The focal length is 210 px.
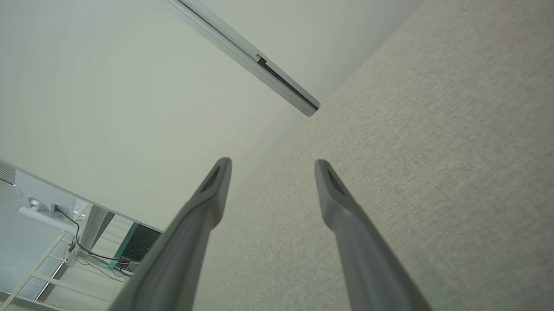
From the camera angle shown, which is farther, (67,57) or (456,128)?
(67,57)

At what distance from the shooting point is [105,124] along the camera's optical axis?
0.761m

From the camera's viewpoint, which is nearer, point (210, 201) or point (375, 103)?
point (210, 201)

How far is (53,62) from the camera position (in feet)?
2.088

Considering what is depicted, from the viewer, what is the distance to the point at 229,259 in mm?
356

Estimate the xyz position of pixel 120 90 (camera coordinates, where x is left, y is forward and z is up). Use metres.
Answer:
(0.513, 0.687, 0.209)

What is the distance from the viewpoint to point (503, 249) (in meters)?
0.114

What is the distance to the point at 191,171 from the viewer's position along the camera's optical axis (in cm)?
88.2

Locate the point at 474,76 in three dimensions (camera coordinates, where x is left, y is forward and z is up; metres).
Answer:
(-0.175, 0.180, 0.068)

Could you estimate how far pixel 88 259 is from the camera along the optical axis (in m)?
1.730

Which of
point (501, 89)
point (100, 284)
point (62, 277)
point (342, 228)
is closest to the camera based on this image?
point (342, 228)

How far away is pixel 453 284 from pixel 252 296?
0.707 ft

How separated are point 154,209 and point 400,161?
1.122 metres

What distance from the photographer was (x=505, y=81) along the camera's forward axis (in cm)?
15.6

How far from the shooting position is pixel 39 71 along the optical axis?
65.0 cm

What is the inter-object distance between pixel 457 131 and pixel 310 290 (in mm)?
189

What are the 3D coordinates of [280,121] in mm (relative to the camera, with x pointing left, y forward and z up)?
(-15, 742, 111)

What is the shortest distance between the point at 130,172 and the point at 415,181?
102.7cm

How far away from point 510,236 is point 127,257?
8.133ft

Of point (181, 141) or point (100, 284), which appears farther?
point (100, 284)

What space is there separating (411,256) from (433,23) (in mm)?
291

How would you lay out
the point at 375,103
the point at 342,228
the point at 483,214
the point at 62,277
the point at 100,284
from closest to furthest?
the point at 342,228 < the point at 483,214 < the point at 375,103 < the point at 62,277 < the point at 100,284

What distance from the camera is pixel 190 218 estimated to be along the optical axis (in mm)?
71
